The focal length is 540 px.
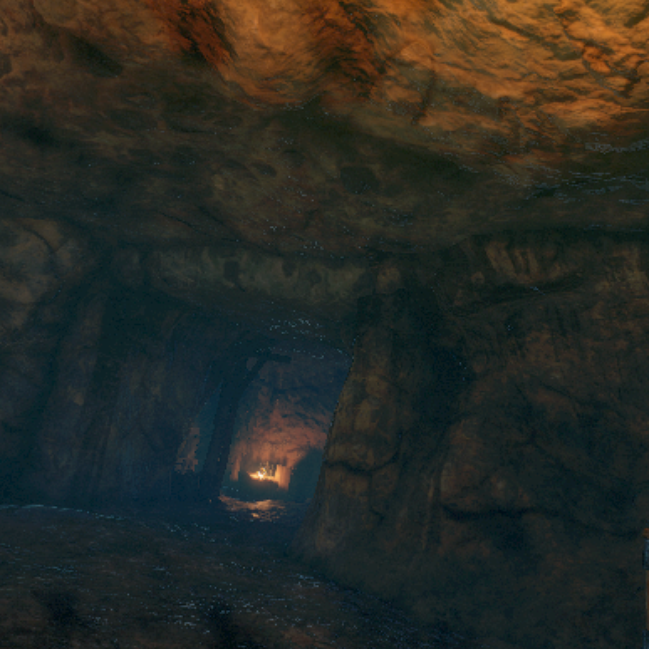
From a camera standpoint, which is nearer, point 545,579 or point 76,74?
point 76,74

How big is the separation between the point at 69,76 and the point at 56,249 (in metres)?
5.66

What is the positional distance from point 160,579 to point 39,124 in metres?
5.59

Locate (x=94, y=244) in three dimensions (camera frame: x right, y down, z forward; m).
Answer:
(-4.60, -1.64, 10.81)

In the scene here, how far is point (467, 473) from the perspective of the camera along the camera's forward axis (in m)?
8.00

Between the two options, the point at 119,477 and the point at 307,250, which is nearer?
the point at 307,250

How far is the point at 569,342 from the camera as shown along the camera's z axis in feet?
25.7

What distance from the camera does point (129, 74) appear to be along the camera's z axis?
493 cm

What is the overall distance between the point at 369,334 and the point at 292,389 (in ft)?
35.7

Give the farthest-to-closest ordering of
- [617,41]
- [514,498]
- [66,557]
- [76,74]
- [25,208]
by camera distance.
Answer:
[25,208], [514,498], [66,557], [76,74], [617,41]

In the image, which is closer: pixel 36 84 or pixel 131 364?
pixel 36 84

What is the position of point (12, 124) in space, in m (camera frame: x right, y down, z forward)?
(-3.58, -2.30, 6.14)

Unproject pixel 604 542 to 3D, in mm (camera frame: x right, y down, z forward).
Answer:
(3703, 2865, 7142)

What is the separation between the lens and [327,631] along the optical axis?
5.72 meters

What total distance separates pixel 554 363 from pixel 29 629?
23.4ft

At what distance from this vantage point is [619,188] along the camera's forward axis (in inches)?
225

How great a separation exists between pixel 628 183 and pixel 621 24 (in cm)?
302

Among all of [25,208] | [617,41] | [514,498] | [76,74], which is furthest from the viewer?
[25,208]

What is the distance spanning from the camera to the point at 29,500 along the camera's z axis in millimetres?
10447

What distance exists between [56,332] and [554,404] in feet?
32.1

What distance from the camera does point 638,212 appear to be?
20.1 feet

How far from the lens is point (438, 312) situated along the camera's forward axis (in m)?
8.74

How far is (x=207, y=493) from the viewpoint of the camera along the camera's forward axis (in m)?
14.4
